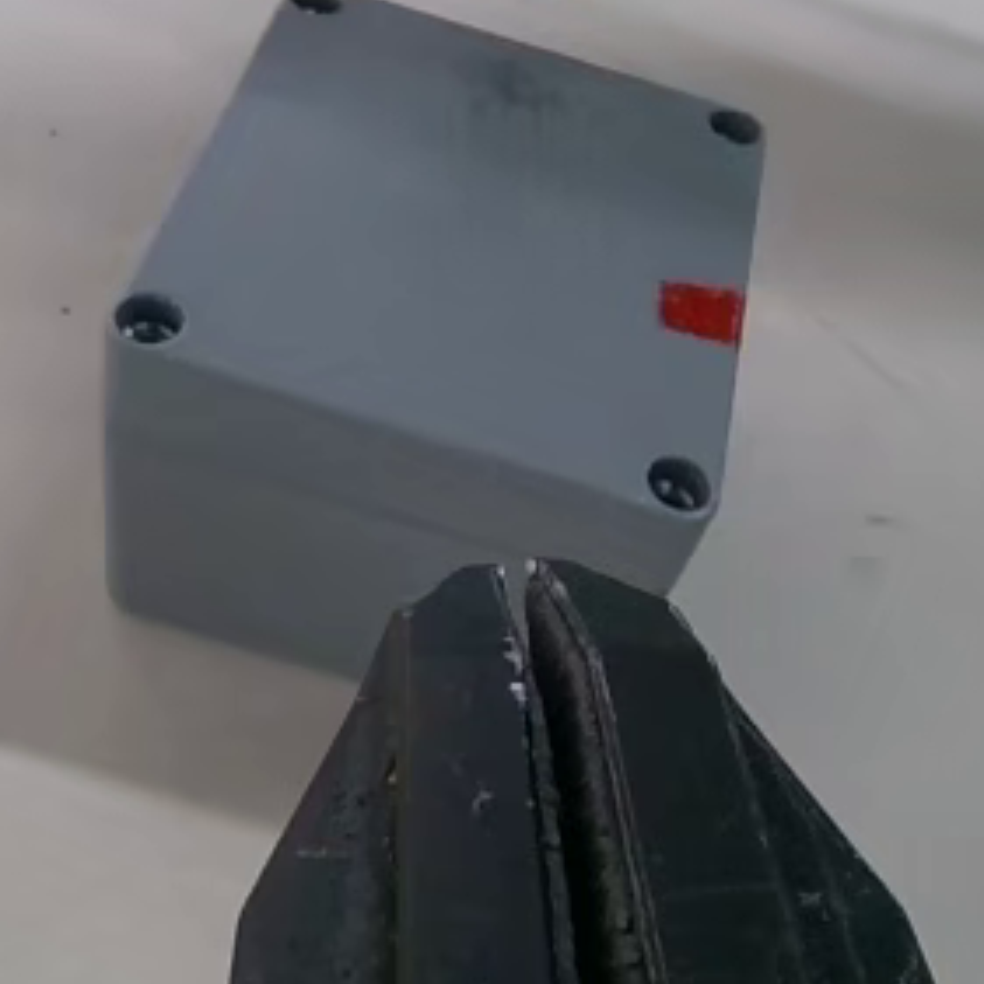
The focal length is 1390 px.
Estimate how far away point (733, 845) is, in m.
0.065
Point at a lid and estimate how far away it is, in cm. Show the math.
Pixel: (499, 278)
Edge pixels: (184, 192), (737, 360)
Span in pixels = sqrt((737 - 184)**2 + (360 - 192)**2) = 578 px
Actual span ~ 6.8 cm
Distance from the camera = focal length * actual span / span in pixels = 1390 * 6.8 / 578 = 16.4 cm
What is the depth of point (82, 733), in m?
0.179
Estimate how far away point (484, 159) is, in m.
0.178
